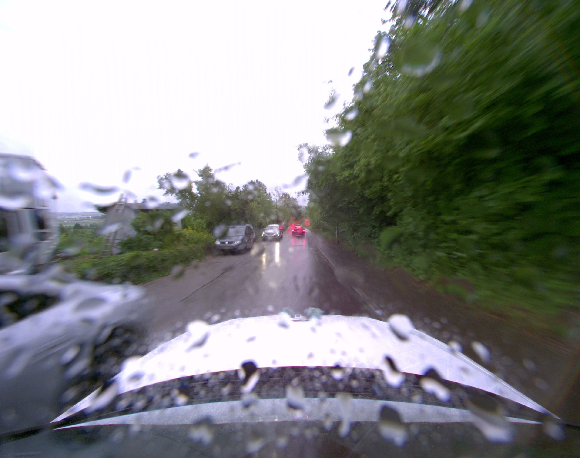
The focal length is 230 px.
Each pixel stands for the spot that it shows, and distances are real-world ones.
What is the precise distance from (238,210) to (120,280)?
14711mm

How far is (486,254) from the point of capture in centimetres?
385

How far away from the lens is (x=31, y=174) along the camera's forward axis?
5.67 m

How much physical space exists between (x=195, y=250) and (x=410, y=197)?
972cm

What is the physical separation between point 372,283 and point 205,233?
1157cm

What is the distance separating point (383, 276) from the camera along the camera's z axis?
19.5ft

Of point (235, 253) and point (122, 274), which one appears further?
point (235, 253)

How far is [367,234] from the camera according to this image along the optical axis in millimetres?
10337

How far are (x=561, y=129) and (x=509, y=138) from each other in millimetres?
552

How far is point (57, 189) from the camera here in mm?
5898

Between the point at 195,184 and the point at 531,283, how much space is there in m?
20.1

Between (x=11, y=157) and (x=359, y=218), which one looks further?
(x=359, y=218)

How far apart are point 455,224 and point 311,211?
29186 mm

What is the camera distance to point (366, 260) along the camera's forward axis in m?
8.69

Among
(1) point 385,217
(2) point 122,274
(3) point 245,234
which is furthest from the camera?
(3) point 245,234

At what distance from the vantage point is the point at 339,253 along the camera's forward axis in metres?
11.3

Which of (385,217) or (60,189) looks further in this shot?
(385,217)

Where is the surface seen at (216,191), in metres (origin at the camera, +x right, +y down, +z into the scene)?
(-5.70, -2.92, 17.80)

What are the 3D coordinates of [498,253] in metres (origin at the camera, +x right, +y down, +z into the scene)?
(3.94, 0.45, 4.13)

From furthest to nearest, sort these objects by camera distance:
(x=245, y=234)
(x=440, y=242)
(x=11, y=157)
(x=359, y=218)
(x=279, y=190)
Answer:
(x=279, y=190)
(x=245, y=234)
(x=359, y=218)
(x=11, y=157)
(x=440, y=242)

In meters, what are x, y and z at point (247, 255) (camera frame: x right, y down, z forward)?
(-2.27, 1.40, 12.26)

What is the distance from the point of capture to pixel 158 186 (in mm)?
16424

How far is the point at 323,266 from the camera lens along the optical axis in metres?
8.74
